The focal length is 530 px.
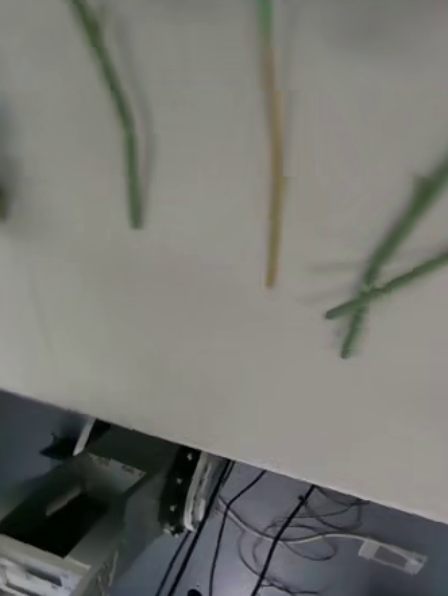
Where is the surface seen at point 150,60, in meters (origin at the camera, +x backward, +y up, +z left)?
(-0.263, 0.111, 0.034)

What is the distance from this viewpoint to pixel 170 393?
40.9 centimetres

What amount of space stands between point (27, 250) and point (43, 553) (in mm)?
288

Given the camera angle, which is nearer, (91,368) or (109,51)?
(109,51)

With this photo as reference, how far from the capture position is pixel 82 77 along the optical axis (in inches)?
11.09

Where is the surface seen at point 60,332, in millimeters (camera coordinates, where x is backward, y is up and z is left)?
(-417, -27, 126)

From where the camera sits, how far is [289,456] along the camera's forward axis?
40.1 cm

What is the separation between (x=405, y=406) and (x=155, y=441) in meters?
0.427

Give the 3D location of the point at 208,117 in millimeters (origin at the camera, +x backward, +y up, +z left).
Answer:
(-268, 87, 7)

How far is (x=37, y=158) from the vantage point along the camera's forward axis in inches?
12.73

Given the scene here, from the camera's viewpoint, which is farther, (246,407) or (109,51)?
(246,407)

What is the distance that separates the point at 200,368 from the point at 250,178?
0.154 m

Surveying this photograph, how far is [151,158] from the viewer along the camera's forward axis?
29.3 centimetres

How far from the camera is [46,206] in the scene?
13.54 inches

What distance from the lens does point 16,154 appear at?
32.8cm

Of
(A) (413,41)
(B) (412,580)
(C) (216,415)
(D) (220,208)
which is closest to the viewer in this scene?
(A) (413,41)

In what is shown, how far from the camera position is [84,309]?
1.275ft

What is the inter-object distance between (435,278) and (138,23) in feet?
0.612

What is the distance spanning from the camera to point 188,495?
2.103ft

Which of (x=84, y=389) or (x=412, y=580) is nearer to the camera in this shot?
(x=84, y=389)

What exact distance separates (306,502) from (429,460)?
1395 millimetres

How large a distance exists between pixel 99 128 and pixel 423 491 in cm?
32.1

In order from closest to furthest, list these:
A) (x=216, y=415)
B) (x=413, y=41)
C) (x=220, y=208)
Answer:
(x=413, y=41)
(x=220, y=208)
(x=216, y=415)
